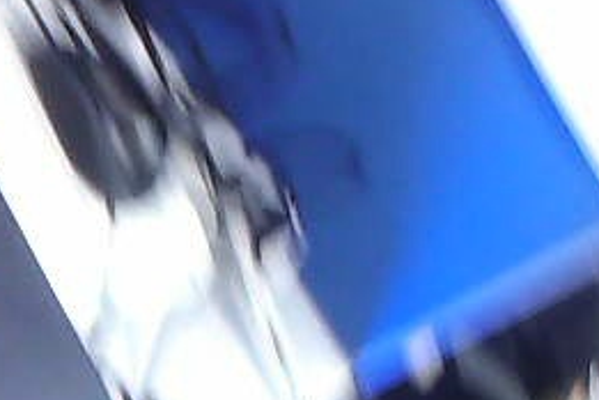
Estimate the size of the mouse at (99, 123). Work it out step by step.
Physical size ~ 8.7 cm
Opposite edges: (34, 48), (152, 185)
Apparent size = sqrt((152 - 34)**2 + (185 - 48)**2) = 181 px
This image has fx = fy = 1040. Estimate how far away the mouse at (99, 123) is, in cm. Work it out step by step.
Distance from the camera = focal length * physical size / apparent size = 1040 * 8.7 / 181 = 50.0 cm
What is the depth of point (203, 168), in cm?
61.6
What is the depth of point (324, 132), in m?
0.73
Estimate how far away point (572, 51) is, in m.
0.69
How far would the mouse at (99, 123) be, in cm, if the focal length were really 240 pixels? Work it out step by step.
Distance from the camera = focal length * physical size / apparent size = 240 * 8.7 / 181 = 11.5 cm
